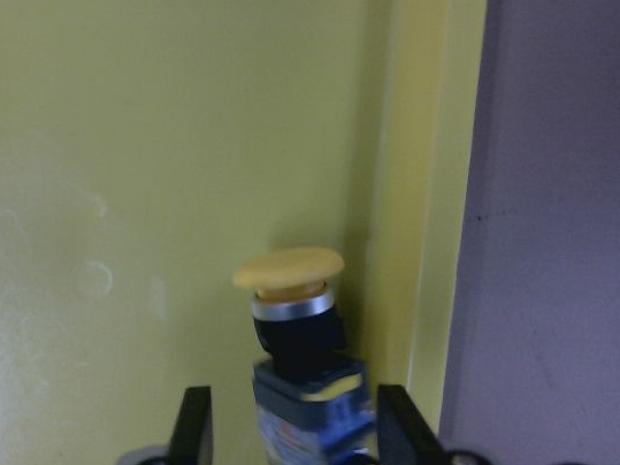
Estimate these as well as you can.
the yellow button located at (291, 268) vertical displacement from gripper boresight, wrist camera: Up 4.0 centimeters.
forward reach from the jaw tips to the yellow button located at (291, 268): 2.5 centimeters.
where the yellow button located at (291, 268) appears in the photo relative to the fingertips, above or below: Above.
